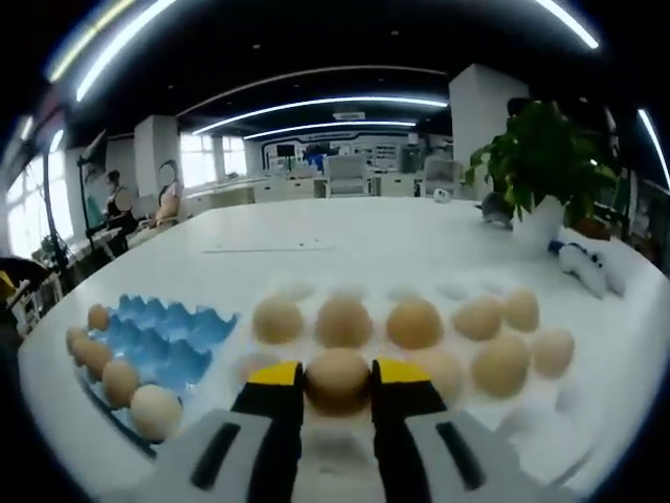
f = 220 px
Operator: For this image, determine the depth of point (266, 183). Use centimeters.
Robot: It's roughly 246.1 cm from the lens.
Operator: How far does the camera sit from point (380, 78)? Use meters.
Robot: Looks like 2.948 m.
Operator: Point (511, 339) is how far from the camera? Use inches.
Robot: Around 4.2 in.
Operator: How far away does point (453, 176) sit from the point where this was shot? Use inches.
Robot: The camera is 87.7 in from point (453, 176).
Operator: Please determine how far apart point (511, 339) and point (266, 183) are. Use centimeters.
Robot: Roughly 273.0 cm in a straight line.
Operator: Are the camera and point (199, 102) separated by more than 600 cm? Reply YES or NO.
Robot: NO
